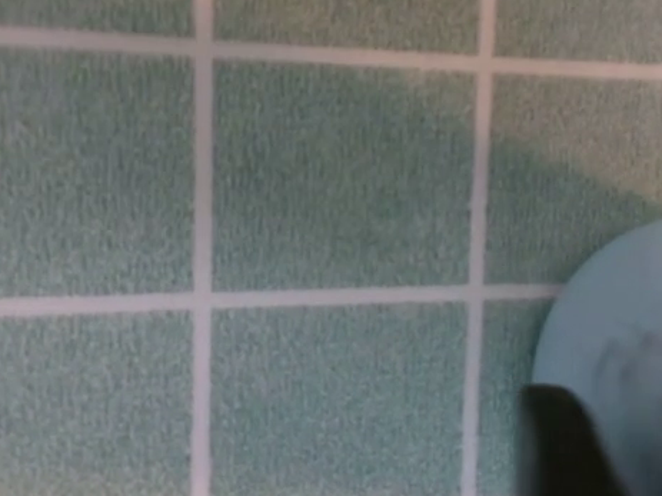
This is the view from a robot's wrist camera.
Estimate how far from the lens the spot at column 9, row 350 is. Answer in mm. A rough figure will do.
152
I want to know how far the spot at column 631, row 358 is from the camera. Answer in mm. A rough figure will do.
127
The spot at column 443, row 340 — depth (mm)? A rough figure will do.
173
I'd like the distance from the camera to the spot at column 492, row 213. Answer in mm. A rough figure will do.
173
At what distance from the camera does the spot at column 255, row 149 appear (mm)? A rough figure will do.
160
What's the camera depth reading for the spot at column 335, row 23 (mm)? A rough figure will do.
161
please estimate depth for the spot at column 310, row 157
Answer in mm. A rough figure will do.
162
